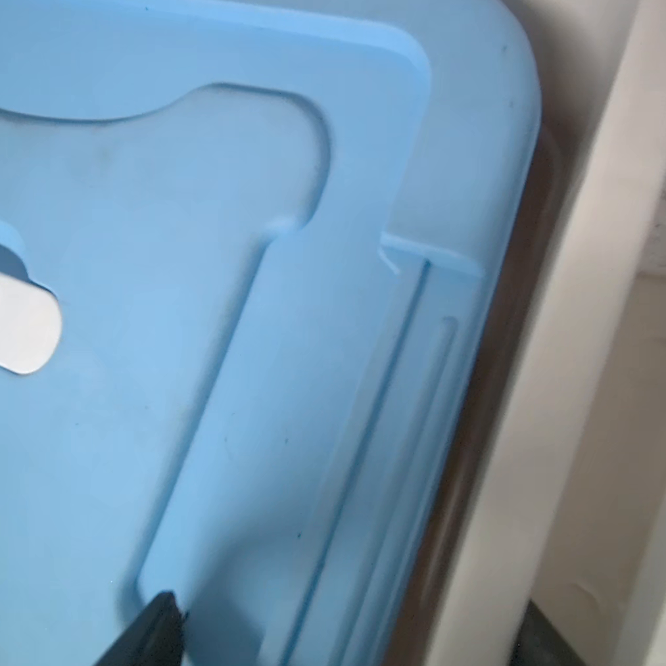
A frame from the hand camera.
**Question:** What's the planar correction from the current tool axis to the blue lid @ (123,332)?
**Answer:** left by 0.052 metres and up by 0.043 metres

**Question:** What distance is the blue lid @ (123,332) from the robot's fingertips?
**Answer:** 0.082 metres

